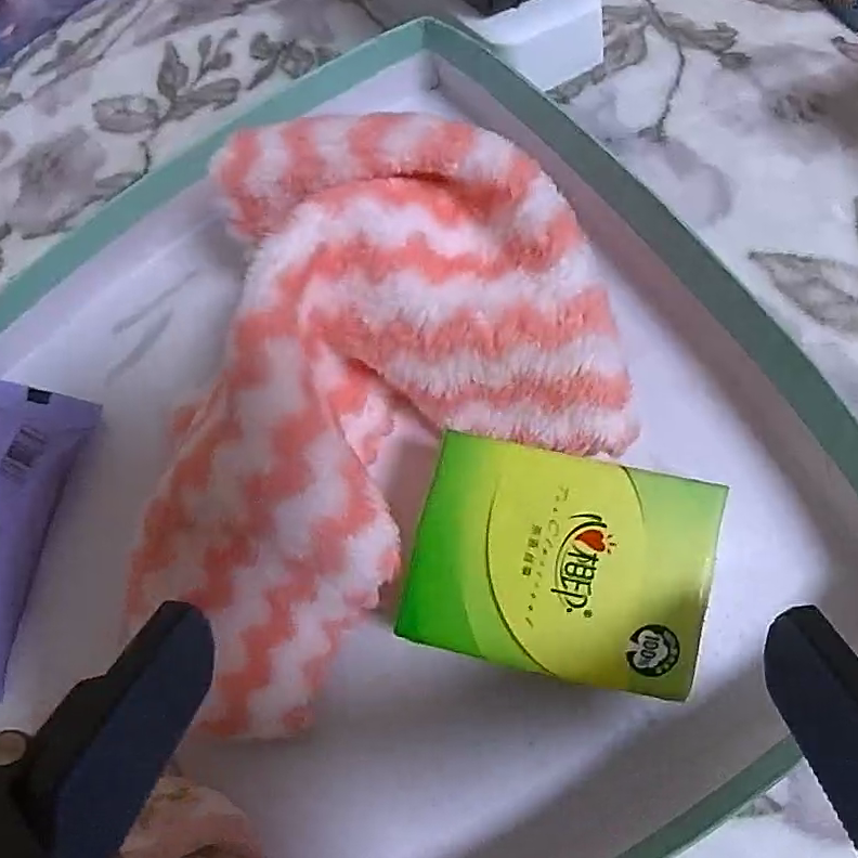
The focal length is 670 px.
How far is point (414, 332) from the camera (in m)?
0.14
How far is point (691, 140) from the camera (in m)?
0.20
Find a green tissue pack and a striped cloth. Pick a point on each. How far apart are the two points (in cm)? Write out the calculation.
Green tissue pack: at (559, 566), depth ≈ 13.3 cm
Striped cloth: at (407, 300), depth ≈ 13.9 cm
Offset in the image plane ≈ 6.3 cm
Depth offset = 13.9 - 13.3 = 0.6 cm
Distance = √(offset in the image plane² + depth offset²) = √(6.3² + 0.6²) = 6.3 cm
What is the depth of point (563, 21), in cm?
19.9
